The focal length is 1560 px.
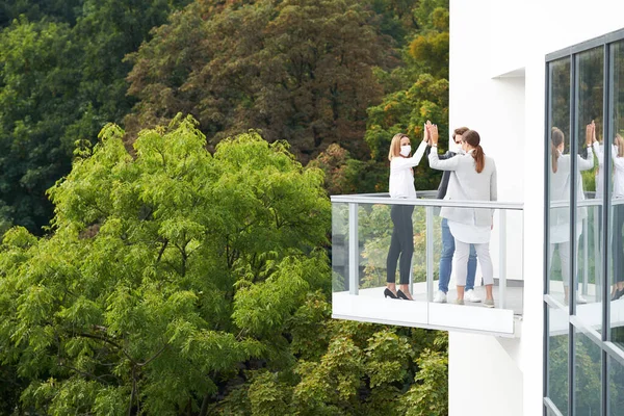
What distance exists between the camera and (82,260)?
95.2 ft

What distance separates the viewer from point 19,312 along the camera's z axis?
2753cm

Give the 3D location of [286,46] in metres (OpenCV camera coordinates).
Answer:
(-0.75, -4.78, 46.04)

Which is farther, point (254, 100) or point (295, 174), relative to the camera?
point (254, 100)

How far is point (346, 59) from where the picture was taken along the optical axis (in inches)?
1851

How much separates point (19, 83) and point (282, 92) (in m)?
11.2

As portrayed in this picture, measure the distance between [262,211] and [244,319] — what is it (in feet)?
14.0

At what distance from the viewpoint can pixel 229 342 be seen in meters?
27.4

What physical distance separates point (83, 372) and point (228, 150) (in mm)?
5787

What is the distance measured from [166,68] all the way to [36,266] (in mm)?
20692

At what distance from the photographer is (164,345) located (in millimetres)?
27596

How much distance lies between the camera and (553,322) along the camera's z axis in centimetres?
1195

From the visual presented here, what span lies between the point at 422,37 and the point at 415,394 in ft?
82.1

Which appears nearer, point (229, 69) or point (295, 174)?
point (295, 174)

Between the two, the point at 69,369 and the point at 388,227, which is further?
the point at 69,369

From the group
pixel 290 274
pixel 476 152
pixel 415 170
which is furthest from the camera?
pixel 415 170

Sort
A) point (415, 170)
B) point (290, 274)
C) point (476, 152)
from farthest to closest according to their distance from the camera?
point (415, 170) → point (290, 274) → point (476, 152)

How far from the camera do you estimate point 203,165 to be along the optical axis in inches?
1179

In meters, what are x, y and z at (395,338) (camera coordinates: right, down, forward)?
(1.51, 2.35, 28.07)

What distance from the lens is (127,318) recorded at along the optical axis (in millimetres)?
26299

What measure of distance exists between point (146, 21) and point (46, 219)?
760 centimetres

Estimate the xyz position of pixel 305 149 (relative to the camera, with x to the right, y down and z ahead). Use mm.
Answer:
(-197, -1714, 45404)

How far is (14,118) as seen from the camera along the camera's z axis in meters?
52.8
